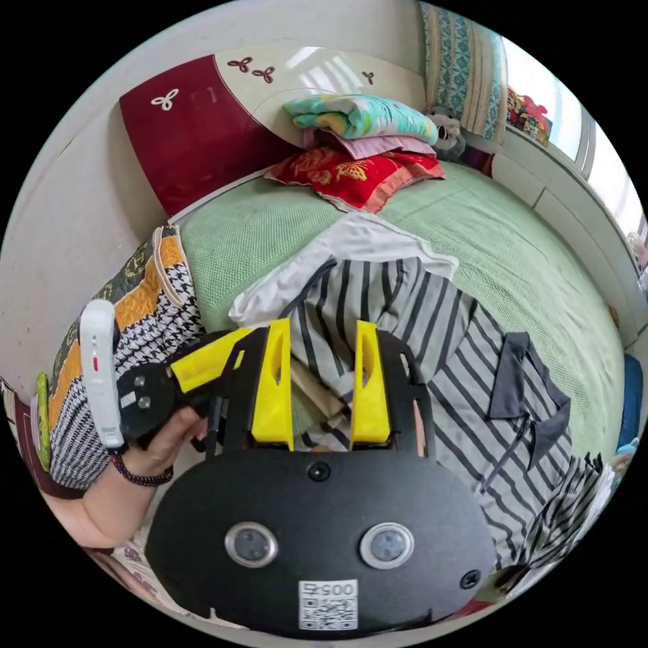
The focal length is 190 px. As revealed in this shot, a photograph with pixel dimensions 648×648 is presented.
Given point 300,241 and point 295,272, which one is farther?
point 300,241

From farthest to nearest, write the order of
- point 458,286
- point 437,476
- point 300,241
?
point 300,241
point 458,286
point 437,476

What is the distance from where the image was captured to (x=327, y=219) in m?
0.487

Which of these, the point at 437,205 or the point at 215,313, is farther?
the point at 437,205

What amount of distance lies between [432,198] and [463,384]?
0.691m

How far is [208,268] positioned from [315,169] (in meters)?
0.500

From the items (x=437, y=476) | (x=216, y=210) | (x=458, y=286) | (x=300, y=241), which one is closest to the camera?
(x=437, y=476)

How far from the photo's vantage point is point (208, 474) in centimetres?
4.0

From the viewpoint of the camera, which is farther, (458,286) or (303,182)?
(303,182)

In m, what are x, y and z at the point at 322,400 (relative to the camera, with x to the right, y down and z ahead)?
(-0.006, 0.116, 0.282)

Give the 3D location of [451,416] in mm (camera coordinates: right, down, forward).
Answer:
(207, 148, 251)

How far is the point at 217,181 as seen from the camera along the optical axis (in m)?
0.519

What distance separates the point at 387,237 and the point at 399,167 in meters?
0.412

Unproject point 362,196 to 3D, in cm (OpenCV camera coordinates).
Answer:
(11.4, -40.6, 50.0)

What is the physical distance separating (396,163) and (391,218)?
292 mm

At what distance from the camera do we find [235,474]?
0.042 m

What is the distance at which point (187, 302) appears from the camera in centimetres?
41.4

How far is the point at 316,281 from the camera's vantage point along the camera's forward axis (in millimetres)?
343

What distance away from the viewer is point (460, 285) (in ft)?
1.173

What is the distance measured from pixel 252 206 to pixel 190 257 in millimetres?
268

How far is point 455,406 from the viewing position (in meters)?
0.254

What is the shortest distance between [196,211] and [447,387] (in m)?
0.916

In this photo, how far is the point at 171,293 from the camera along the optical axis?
38.8 centimetres
